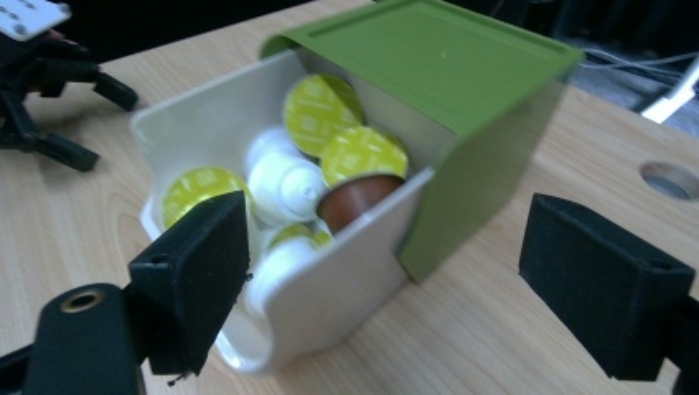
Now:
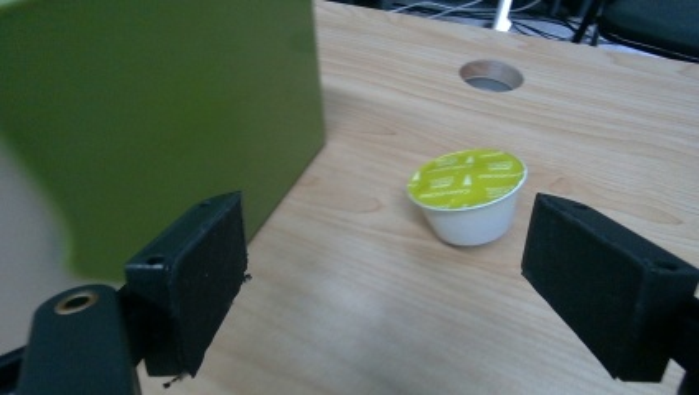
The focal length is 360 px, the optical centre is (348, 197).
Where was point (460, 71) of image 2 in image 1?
[640, 168]
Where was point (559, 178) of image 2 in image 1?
out of view
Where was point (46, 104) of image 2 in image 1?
[441, 177]
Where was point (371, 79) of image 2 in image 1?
[555, 154]
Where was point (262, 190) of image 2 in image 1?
[470, 227]
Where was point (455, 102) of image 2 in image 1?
[629, 197]
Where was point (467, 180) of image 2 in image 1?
hidden
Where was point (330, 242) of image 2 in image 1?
[506, 279]
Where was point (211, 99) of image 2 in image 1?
[483, 172]
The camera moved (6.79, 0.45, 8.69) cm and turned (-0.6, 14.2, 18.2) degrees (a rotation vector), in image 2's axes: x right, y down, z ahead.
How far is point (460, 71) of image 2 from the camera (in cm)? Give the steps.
Match in image 1: (640, 168)
Lens distortion: small
With the camera's turn undone = (640, 168) rotated by (0.6, -14.2, -18.2) degrees = (497, 104)
Disparity in x = 497 − 460 = 37 px
Pixels from centre = 497 − 348 = 149 px
Depth = (focal length × move right − pixels from centre × move ahead) / disparity = (360 × 6.79 − 149 × 8.69) / 37 = (2444.4 − 1294.81) / 37 = 1149.59 / 37 = 31.1 cm
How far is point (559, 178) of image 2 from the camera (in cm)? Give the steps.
Match in image 1: out of view, so can't triangulate
Depth ≈ 21.1 cm
